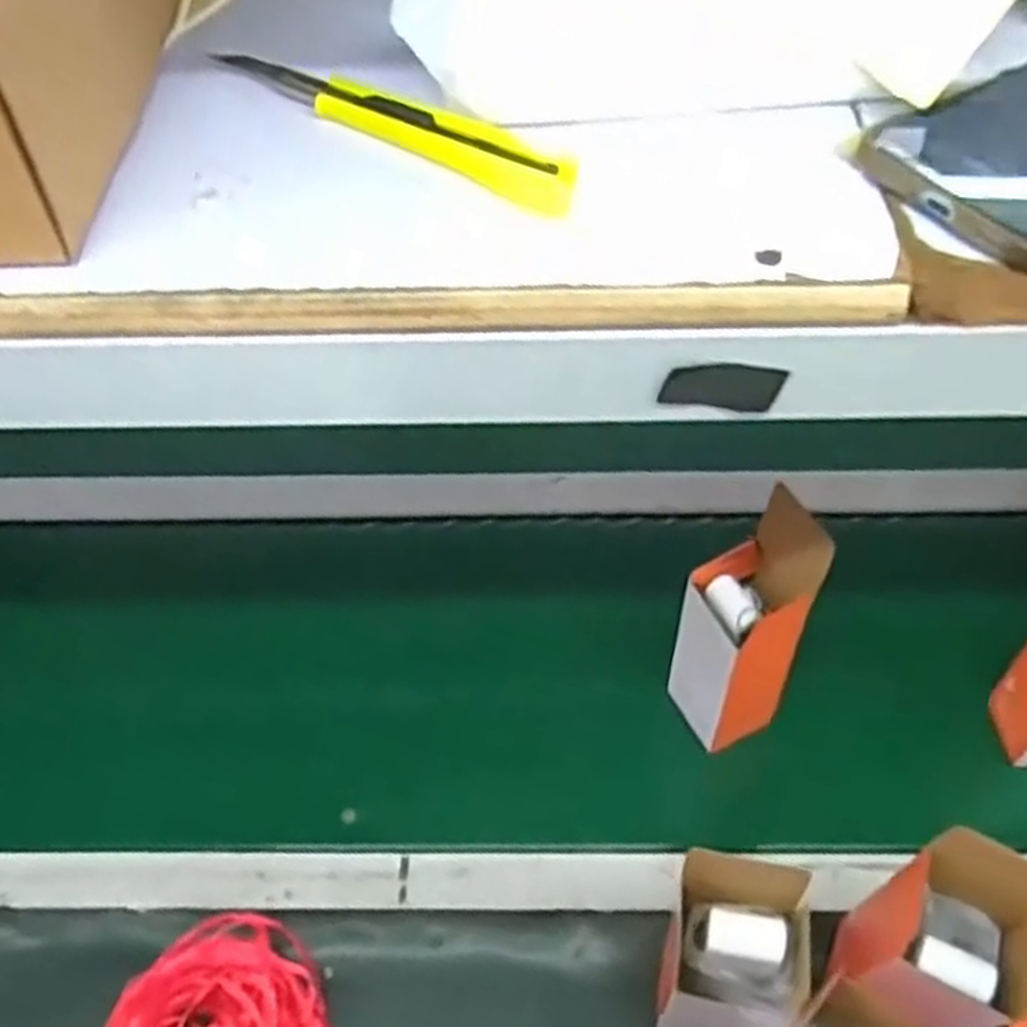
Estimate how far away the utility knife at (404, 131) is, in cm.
33.6
